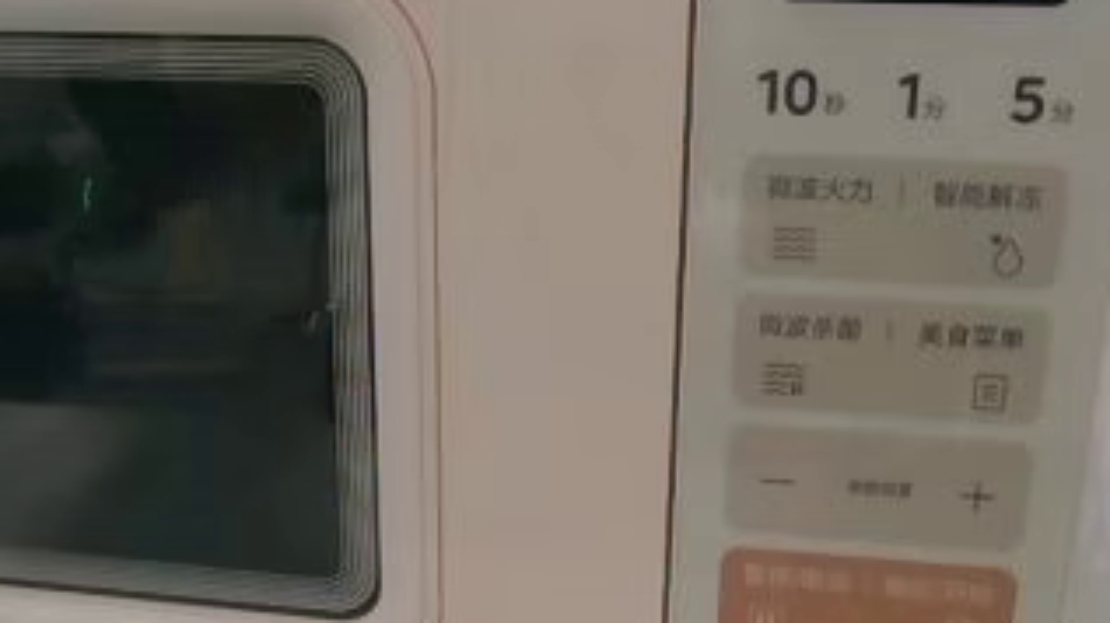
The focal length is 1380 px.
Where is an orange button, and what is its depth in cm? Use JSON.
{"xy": [786, 600], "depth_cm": 28.1}
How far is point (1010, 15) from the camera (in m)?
0.24
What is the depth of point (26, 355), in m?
0.30
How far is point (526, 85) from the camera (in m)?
0.26
